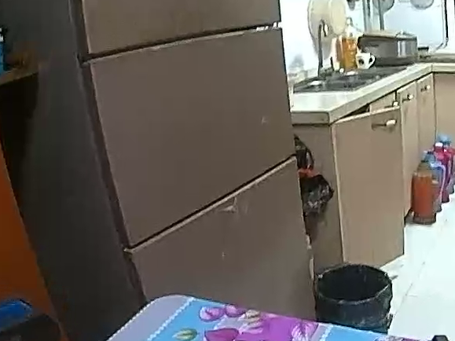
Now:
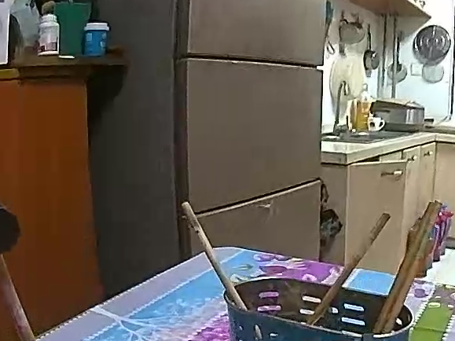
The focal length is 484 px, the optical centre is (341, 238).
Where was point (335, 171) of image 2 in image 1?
[317, 132]
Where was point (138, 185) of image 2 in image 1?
[74, 212]
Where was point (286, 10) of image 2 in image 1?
out of view
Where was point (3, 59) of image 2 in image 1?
out of view
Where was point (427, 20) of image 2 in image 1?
out of view
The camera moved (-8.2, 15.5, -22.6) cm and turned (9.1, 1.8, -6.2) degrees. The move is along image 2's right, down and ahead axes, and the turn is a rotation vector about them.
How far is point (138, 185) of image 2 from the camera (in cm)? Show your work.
Same point in image 1: (74, 212)
Lens distortion: too large to triangulate
Depth by eye ≈ 109.5 cm
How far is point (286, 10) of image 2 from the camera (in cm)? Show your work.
Same point in image 1: out of view, so can't triangulate
Depth by eye ≈ 118.8 cm
